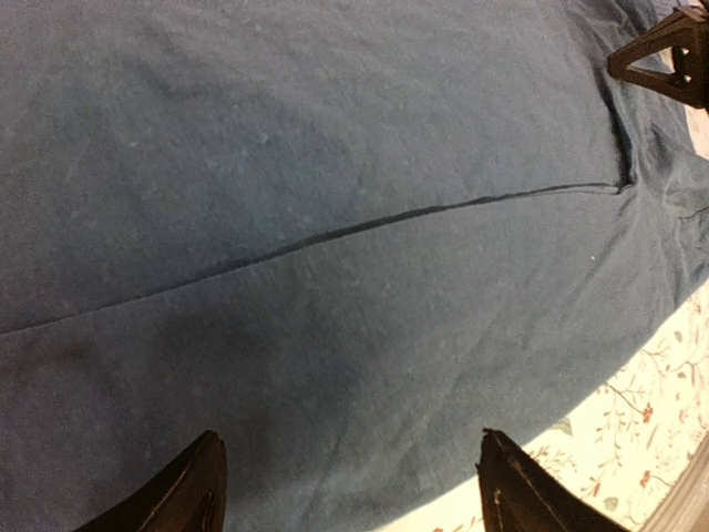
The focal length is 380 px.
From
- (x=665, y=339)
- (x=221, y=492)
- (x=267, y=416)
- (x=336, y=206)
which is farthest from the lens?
(x=665, y=339)

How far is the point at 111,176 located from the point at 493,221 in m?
0.16

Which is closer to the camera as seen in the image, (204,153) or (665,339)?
(204,153)

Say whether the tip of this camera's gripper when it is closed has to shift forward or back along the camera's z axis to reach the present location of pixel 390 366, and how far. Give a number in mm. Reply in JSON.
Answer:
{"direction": "forward", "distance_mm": 43}

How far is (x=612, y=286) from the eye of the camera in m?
0.19

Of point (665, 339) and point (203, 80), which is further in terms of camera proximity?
point (665, 339)

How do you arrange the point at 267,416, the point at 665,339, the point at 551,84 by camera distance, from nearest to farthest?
the point at 267,416, the point at 551,84, the point at 665,339

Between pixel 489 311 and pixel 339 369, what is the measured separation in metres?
0.07

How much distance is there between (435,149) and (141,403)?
154mm

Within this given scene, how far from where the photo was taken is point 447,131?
6.45 inches

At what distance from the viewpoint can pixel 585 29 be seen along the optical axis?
24.4cm

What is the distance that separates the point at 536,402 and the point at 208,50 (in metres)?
0.21

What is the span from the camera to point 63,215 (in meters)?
0.10

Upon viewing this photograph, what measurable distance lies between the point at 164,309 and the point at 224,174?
5.1 cm

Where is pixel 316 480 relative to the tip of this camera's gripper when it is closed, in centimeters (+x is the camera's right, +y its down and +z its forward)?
(-1.3, 2.8, 2.8)

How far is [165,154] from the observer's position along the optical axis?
4.70 inches

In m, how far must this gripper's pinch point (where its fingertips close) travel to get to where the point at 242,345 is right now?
0.05

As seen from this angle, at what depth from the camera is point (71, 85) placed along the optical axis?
10.8 centimetres

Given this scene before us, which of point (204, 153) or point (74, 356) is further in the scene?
point (204, 153)

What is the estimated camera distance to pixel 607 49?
253 mm

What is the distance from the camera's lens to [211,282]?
11.9cm

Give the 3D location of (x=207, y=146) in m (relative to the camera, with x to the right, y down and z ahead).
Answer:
(-0.052, -0.041, 0.125)

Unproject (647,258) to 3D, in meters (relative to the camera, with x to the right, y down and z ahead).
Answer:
(0.214, -0.002, 0.215)

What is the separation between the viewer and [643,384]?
208 millimetres

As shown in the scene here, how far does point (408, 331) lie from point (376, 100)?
0.319ft

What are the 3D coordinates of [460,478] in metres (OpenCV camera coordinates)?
(0.046, 0.092, 0.138)

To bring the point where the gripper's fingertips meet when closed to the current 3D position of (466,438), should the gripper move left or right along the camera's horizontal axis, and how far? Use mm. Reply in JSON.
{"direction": "right", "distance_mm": 48}
